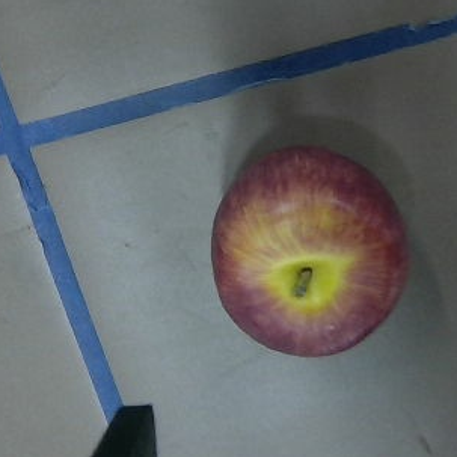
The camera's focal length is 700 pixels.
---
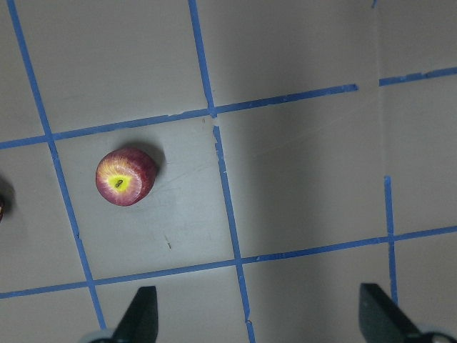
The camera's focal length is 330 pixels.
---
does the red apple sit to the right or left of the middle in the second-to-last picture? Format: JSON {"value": "right"}
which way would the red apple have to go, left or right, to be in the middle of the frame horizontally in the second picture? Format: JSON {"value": "right"}
